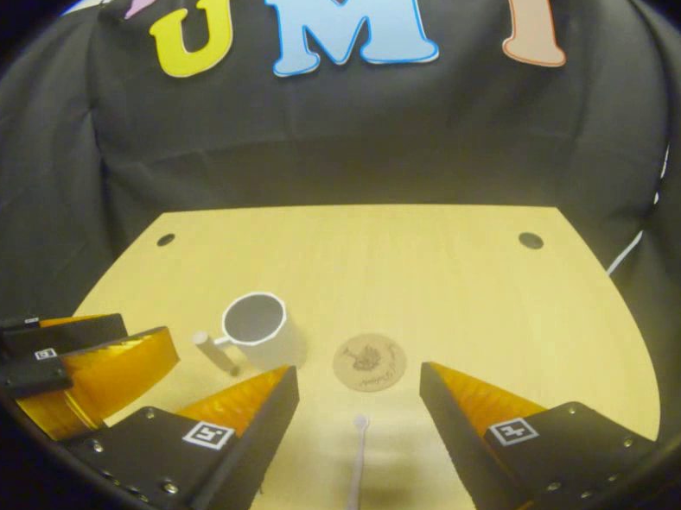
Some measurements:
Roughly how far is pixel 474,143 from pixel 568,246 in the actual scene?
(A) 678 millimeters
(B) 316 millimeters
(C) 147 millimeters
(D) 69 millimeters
(B)
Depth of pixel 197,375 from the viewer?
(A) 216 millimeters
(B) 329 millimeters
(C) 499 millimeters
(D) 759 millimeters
(B)
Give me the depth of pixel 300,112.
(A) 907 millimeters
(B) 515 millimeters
(B)
